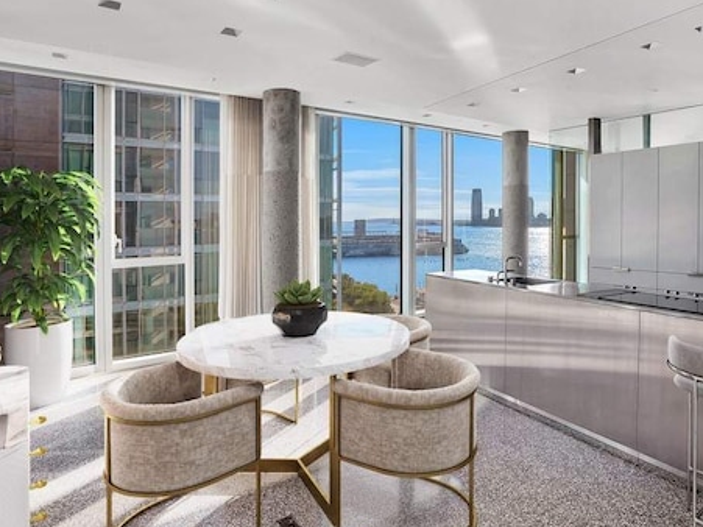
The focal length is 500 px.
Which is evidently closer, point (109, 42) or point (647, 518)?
point (647, 518)

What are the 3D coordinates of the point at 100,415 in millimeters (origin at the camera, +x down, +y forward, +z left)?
(1146, 3905, 1893)

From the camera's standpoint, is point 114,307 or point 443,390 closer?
point 443,390

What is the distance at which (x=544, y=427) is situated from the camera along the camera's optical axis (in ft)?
11.7

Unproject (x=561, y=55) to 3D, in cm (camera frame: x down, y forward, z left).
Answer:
(-158, 368, -160)

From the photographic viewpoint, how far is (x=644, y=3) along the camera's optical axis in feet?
9.09

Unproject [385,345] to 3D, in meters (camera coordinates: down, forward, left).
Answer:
(0.42, 2.61, -0.18)

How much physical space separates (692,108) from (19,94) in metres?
6.37

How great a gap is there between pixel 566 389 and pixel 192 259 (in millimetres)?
3775

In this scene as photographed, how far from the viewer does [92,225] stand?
4.32 meters

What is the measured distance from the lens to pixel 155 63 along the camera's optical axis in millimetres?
4108

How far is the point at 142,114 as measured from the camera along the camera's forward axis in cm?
504

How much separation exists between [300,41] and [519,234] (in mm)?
4505

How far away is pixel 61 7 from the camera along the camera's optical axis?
304 cm

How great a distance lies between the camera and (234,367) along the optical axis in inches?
89.1

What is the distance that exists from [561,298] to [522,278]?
0.79m

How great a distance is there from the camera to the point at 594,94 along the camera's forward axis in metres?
4.66

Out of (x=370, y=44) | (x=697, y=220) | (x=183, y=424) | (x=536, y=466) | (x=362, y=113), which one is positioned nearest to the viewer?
(x=183, y=424)

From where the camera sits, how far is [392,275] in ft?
23.1

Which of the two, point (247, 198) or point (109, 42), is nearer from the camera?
point (109, 42)

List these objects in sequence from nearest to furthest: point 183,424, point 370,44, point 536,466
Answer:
1. point 183,424
2. point 536,466
3. point 370,44

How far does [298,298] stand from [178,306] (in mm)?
2889

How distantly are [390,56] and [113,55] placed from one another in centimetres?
215
